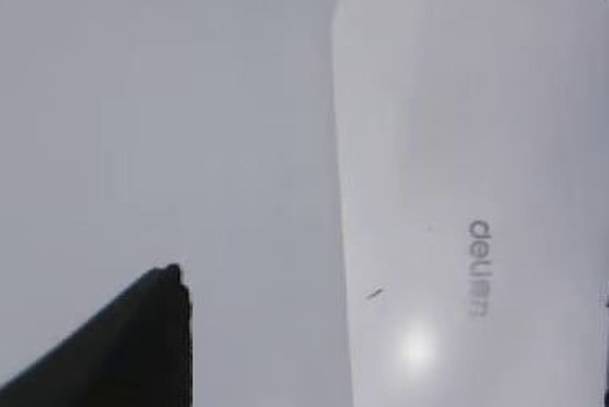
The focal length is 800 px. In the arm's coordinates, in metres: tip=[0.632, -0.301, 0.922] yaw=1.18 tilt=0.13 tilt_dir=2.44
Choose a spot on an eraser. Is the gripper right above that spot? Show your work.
Eraser: at (471, 228)
Spot straight below the gripper: (381, 179)
Offset right in the picture ≈ 0.020 m
Offset up in the picture ≈ -0.011 m
Picture right, in the arm's axes = (cos(yaw), sin(yaw)) = (cos(1.18), sin(1.18)) = (0.381, 0.925)
Picture up, in the arm's axes = (-sin(yaw), cos(yaw)) = (-0.925, 0.381)
Move = offset right · picture right + offset up · picture up = 0.020 · (0.381, 0.925) + (-0.011) · (-0.925, 0.381) = (0.018, 0.014) m
Target = tip + move = (0.632, -0.301) + (0.018, 0.014) = (0.650, -0.287) m
Distance to move = √(0.018² + 0.014²) = 0.023 m
Lined up (within 0.02 m)? 0.023 ≥ 0.02, so no
